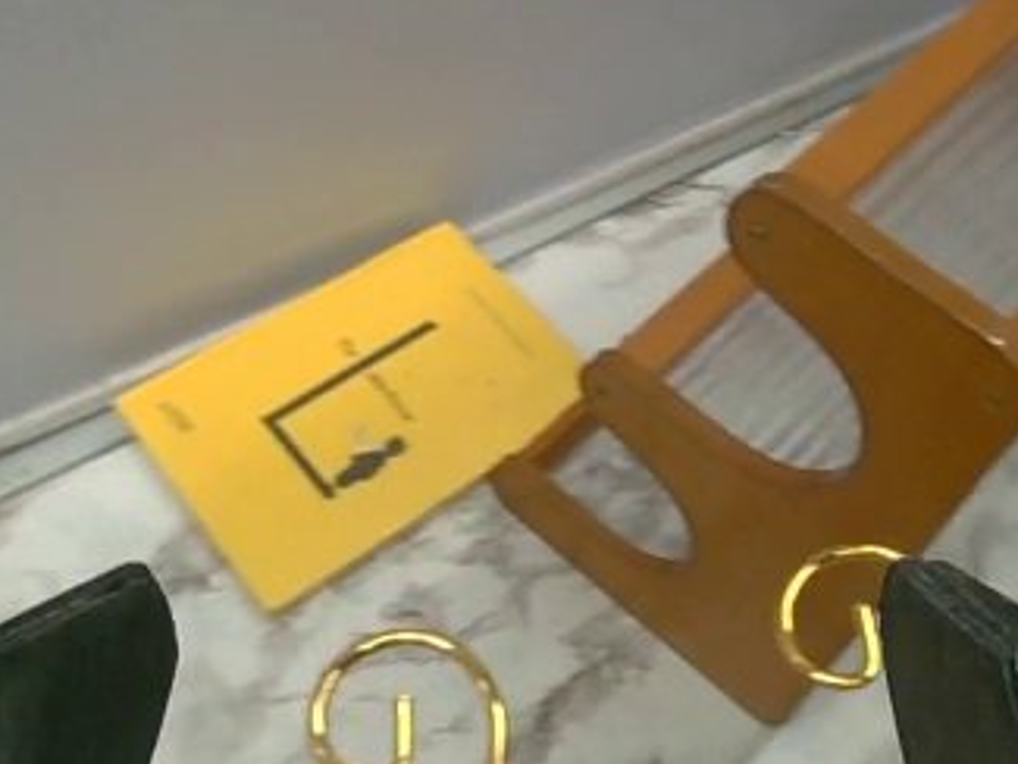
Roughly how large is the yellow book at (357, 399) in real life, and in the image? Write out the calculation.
Physical span: about 21.4 cm
Edges: (193, 509), (519, 292)
Span in pixels = sqrt((519 - 193)^2 + (509 - 292)^2) = 392 px
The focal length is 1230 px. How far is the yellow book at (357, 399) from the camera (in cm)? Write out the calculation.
Depth = focal length * physical span / span in pixels = 1230 * 21.4 / 392 = 67.1 cm
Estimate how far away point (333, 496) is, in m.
0.619
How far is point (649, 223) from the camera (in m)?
0.754
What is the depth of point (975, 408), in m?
0.359
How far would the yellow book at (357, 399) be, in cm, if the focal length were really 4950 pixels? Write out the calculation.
Depth = focal length * physical span / span in pixels = 4950 * 21.4 / 392 = 270.2 cm
